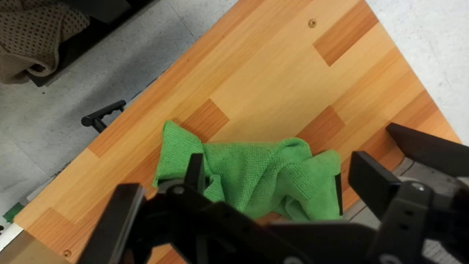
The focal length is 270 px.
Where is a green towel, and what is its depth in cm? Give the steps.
Pixel: (268, 175)
Edge pixels: (159, 162), (335, 186)
Apparent size = √((335 − 159)² + (186 − 162)²) = 178 px
True size ≈ 16.7 cm
Distance from the camera = focal length × true size ÷ apparent size = 270 × 16.7 ÷ 178 = 25.3 cm
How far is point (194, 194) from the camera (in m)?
0.111
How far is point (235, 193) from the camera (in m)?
0.252
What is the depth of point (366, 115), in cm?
27.4
